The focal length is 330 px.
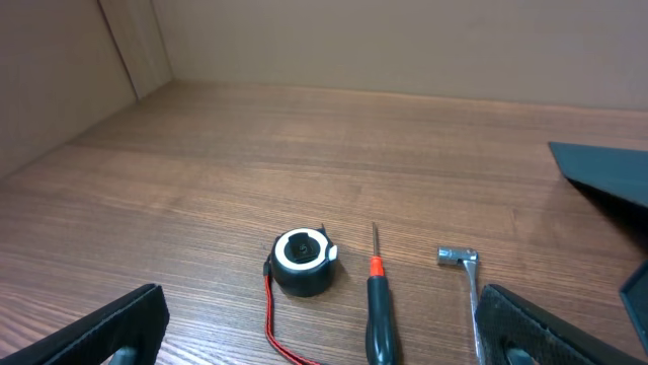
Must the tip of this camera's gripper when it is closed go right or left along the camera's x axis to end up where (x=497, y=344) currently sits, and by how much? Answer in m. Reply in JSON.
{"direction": "right", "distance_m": 0.046}

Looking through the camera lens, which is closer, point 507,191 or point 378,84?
point 507,191

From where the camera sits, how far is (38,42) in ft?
1.483

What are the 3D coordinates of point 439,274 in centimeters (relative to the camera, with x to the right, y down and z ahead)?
(10.0, 7.9, 28.6)

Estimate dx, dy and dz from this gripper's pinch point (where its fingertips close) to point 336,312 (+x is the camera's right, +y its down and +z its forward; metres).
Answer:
(0.010, 0.069, 0.167)

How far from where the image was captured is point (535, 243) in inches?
12.18

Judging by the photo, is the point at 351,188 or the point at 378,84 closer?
the point at 351,188

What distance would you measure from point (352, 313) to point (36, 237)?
338 mm

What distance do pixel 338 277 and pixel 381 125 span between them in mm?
287

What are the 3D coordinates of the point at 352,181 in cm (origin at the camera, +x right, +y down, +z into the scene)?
(3.4, -0.2, 39.6)

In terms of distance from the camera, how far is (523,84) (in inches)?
21.07

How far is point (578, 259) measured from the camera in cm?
29.4

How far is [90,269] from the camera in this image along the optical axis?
30.5 cm

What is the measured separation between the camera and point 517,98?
0.552 m

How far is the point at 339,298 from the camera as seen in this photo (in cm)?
27.2

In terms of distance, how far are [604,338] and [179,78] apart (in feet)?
2.544

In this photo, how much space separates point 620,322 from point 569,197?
152 millimetres

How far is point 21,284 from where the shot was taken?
295 millimetres

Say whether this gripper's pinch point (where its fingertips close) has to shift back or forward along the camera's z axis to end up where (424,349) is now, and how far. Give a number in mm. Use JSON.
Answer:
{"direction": "forward", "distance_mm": 141}

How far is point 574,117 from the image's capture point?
19.77 inches

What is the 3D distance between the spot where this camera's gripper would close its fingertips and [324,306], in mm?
183

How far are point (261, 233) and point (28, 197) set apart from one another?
307 millimetres

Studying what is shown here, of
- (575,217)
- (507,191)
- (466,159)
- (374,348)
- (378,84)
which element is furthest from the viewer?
(378,84)

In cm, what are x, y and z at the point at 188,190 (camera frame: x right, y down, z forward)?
(-16.4, 0.8, 39.6)

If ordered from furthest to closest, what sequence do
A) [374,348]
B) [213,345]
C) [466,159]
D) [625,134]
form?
[625,134]
[466,159]
[213,345]
[374,348]

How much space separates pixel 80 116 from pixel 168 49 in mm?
235

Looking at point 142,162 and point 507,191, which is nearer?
point 507,191
